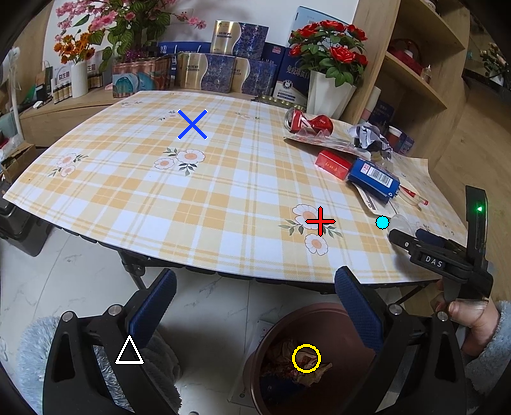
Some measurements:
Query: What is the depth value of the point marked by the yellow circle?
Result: 361 millimetres
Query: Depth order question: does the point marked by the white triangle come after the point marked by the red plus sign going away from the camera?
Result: no
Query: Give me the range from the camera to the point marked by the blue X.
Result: 331 millimetres
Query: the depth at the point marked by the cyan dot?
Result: 249 millimetres
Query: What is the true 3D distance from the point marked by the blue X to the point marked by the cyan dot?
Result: 366 millimetres
